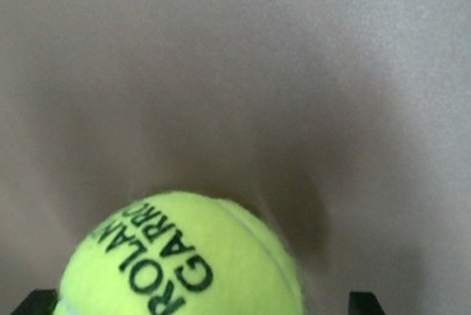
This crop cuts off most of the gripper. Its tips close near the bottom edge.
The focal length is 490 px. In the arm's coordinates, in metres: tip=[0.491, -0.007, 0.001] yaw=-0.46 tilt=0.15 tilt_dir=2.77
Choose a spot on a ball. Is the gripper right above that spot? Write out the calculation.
Ball: at (178, 313)
Where the gripper would land: (208, 304)
Gap right in the image ≈ 0.003 m
Gap up in the image ≈ 0.021 m
Image right, in the arm's axes = (cos(yaw), sin(yaw)) = (cos(-0.46), sin(-0.46)) = (0.896, -0.444)
Image up, in the arm's axes = (-sin(yaw), cos(yaw)) = (0.444, 0.896)
Move = gap right * image right + gap up * image up = 0.003 * (0.896, -0.444) + 0.021 * (0.444, 0.896) = (0.012, 0.017) m
New position = tip + move = (0.491, -0.007) + (0.012, 0.017) = (0.503, 0.010) m
Distance to move = sqrt(0.012^2 + 0.017^2) = 0.021 m
Lined up (within 0.02 m)? 0.021 >= 0.02, so no
